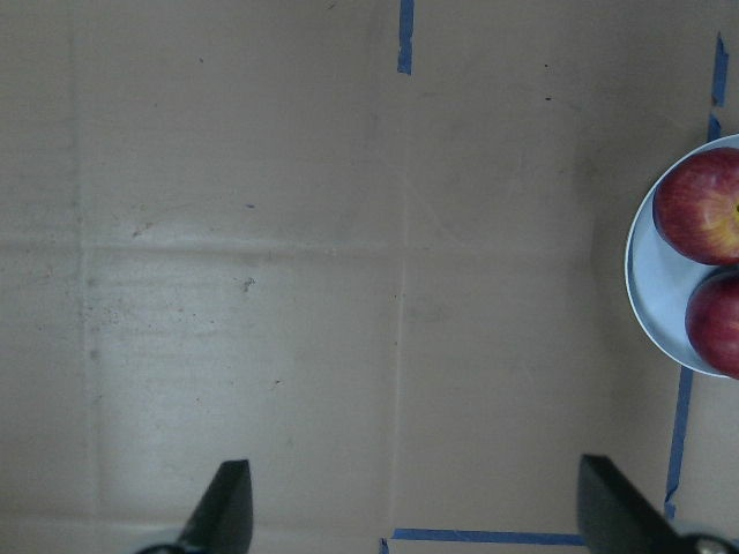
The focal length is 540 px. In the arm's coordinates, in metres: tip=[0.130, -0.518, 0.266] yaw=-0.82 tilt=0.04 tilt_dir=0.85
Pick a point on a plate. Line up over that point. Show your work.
Plate: pixel (663, 277)
Where the gripper would land: (391, 328)
Error right in the picture ≈ 0.210 m
Error up in the picture ≈ 0.036 m
Picture right, in the arm's axes = (cos(yaw), sin(yaw)) = (cos(-0.82), sin(-0.82)) = (0.682, -0.731)
Picture up, in the arm's axes = (-sin(yaw), cos(yaw)) = (0.731, 0.682)
Move = error right × picture right + error up × picture up = 0.210 × (0.682, -0.731) + 0.036 × (0.731, 0.682) = (0.170, -0.129) m
New position = tip + move = (0.130, -0.518) + (0.170, -0.129) = (0.300, -0.647) m
Distance to move = √(0.170² + (-0.129)²) = 0.213 m
Already lined up (within 0.02 m)? 0.213 ≥ 0.02, so no
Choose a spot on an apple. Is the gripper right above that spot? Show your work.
Apple: pixel (696, 199)
Where the gripper would land: (391, 328)
Error right in the picture ≈ 0.198 m
Error up in the picture ≈ 0.091 m
Picture right, in the arm's axes = (cos(yaw), sin(yaw)) = (cos(-0.82), sin(-0.82)) = (0.682, -0.731)
Picture up, in the arm's axes = (-sin(yaw), cos(yaw)) = (0.731, 0.682)
Move = error right × picture right + error up × picture up = 0.198 × (0.682, -0.731) + 0.091 × (0.731, 0.682) = (0.202, -0.083) m
New position = tip + move = (0.130, -0.518) + (0.202, -0.083) = (0.332, -0.601) m
Distance to move = √(0.202² + (-0.083)²) = 0.218 m
Lined up (within 0.02 m)? 0.218 ≥ 0.02, so no
